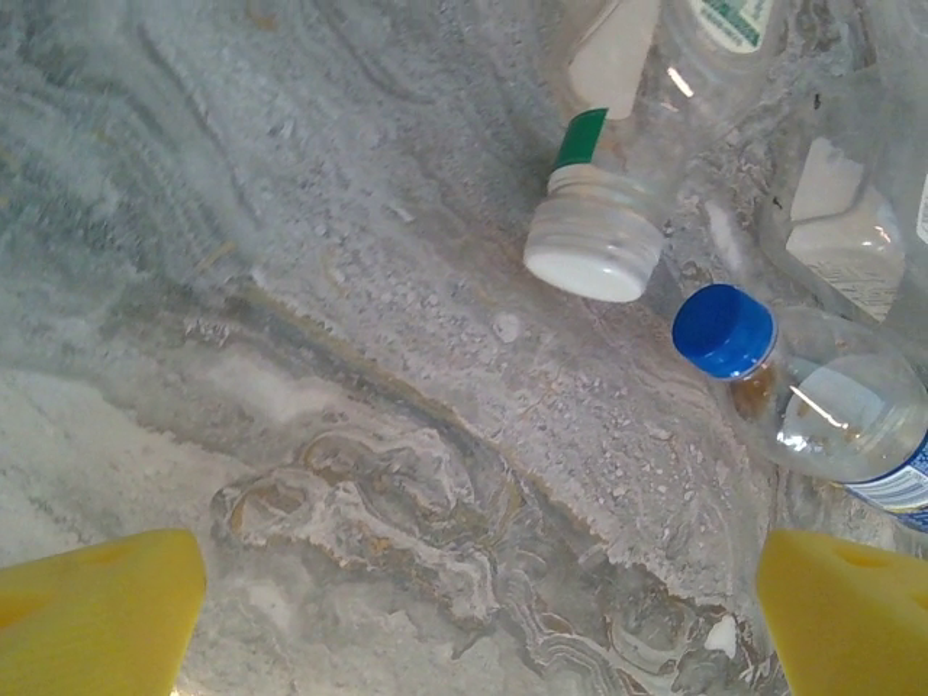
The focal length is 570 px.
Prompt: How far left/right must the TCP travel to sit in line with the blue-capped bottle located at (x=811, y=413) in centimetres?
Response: Right 12.9 cm

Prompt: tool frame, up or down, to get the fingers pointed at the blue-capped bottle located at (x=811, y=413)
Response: Down

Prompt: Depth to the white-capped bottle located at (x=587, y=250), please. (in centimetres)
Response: 16.2 cm

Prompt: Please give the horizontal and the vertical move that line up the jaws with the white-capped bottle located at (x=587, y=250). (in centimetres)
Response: Right 3.1 cm / up 2.7 cm

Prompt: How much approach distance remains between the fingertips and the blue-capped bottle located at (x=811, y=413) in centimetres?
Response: 12.0 cm

